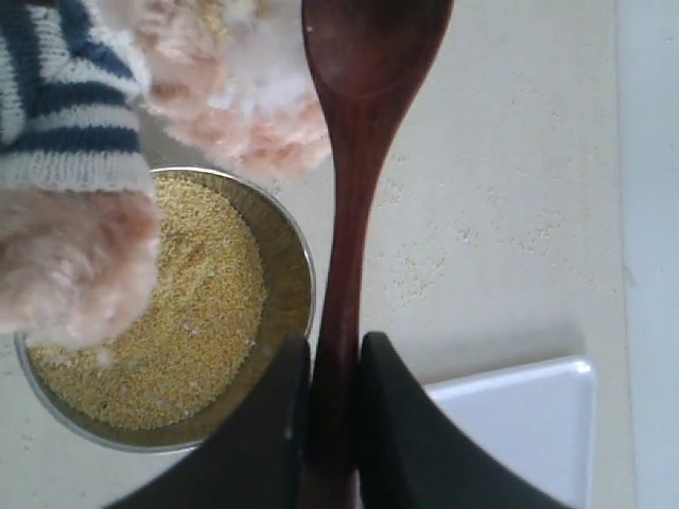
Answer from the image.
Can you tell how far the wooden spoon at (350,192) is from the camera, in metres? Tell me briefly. In this image, the depth of the wooden spoon at (350,192) is roughly 0.110 meters.
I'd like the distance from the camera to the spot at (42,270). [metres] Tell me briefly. In this image, the depth of the spot at (42,270) is roughly 0.144 meters.
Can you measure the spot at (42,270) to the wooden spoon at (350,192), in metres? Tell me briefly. The Euclidean distance from the spot at (42,270) to the wooden spoon at (350,192) measures 0.092 meters.
